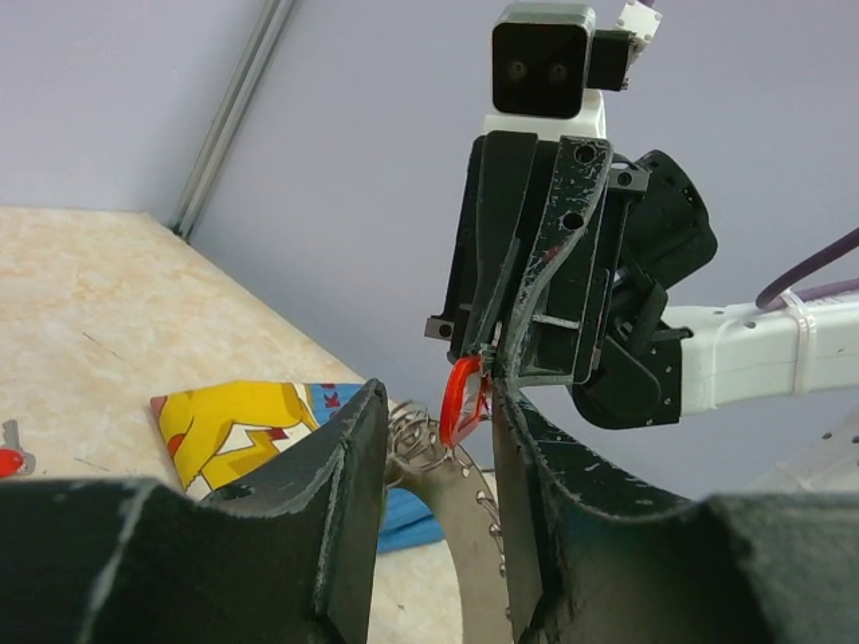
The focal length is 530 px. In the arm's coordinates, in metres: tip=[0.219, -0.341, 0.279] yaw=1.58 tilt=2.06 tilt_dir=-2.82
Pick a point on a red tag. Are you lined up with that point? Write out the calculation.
Red tag: at (463, 405)
Where the gripper would land if lowered straight down: (439, 390)
Error right in the picture ≈ 0.006 m
Error up in the picture ≈ -0.008 m
Picture right, in the arm's axes = (cos(yaw), sin(yaw)) = (cos(1.58), sin(1.58)) = (-0.009, 1.000)
Picture up, in the arm's axes = (-sin(yaw), cos(yaw)) = (-1.000, -0.009)
Move = error right × picture right + error up × picture up = 0.006 × (-0.009, 1.000) + (-0.008) × (-1.000, -0.009) = (0.008, 0.006) m
Goal = tip + move = (0.219, -0.341) + (0.008, 0.006) = (0.227, -0.335) m
Distance to move = √(0.008² + 0.006²) = 0.010 m
Lined up (within 0.02 m)? 0.010 < 0.02, so yes
